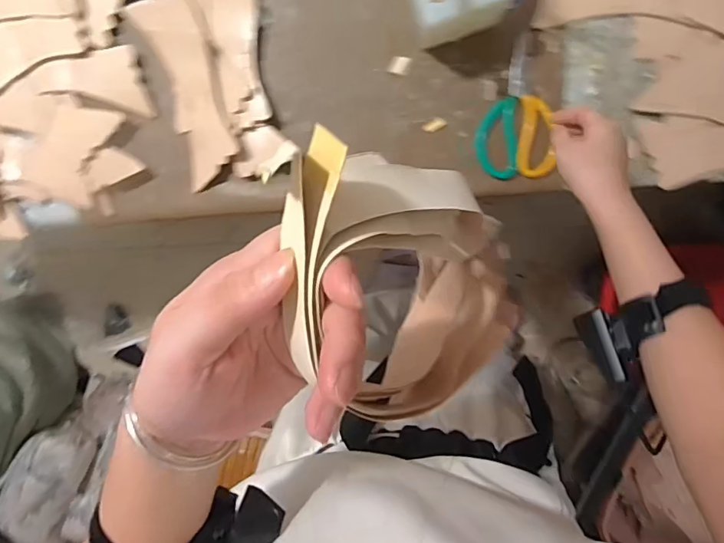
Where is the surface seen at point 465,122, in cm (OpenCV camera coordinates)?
(13.8, -19.9, 66.4)

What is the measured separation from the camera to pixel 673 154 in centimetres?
63.5

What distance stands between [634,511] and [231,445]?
1.045 meters

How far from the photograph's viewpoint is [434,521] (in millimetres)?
293

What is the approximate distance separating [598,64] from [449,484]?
1.847ft

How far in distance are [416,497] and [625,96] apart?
0.587 metres

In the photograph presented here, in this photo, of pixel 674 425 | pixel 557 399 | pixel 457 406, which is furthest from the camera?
pixel 557 399

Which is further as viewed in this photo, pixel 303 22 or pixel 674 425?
pixel 303 22

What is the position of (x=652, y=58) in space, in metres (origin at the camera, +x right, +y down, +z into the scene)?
(0.364, -0.267, 0.626)

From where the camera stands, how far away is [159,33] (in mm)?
656

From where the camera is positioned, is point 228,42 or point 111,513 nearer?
point 111,513

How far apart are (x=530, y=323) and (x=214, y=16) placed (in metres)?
1.108

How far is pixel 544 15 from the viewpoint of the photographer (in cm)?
63.2

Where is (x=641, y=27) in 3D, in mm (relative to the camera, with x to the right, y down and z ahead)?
(352, -306, 628)

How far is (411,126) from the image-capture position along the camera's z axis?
0.675 metres

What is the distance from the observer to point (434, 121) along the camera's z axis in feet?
2.190

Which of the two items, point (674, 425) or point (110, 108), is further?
point (110, 108)

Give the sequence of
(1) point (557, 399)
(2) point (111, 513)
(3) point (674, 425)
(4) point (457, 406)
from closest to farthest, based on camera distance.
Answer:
(2) point (111, 513), (3) point (674, 425), (4) point (457, 406), (1) point (557, 399)

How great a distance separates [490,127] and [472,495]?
47.6cm

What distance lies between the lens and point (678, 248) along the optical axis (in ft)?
4.253

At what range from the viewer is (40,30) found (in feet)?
2.184

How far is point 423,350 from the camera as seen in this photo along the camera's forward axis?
29.7cm

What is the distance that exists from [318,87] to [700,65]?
47.9cm
